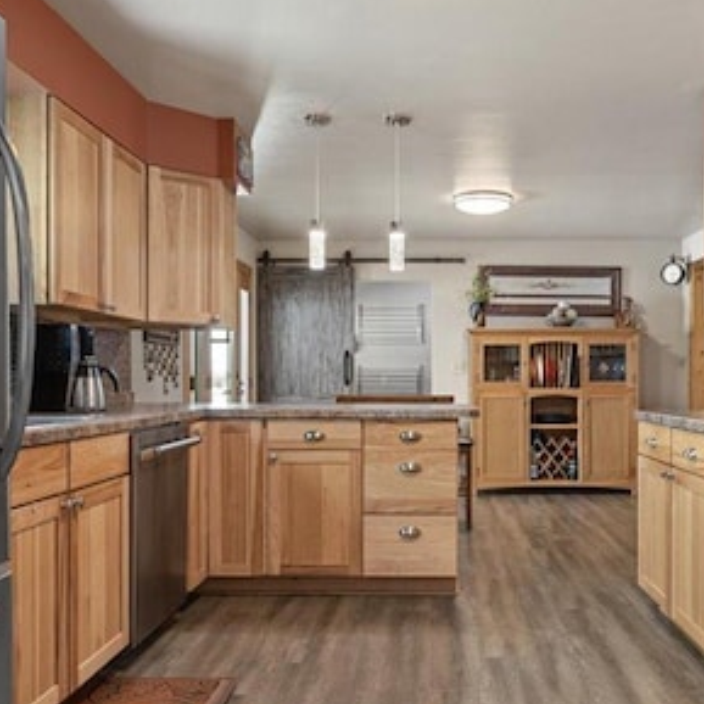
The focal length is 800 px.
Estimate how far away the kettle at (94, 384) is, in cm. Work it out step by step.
Opposite edges: (91, 356), (91, 412)
Actual size ≈ 22.2 cm
Size in pixels = 412 − 356 = 56 px
Depth = focal length × actual size / size in pixels = 800 × 22.2 / 56 = 317.1 cm
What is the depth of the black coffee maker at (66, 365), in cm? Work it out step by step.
Opposite edges: (63, 322), (63, 412)
Actual size ≈ 35.1 cm
Size in pixels = 412 − 322 = 90 px
Depth = focal length × actual size / size in pixels = 800 × 35.1 / 90 = 312.0 cm
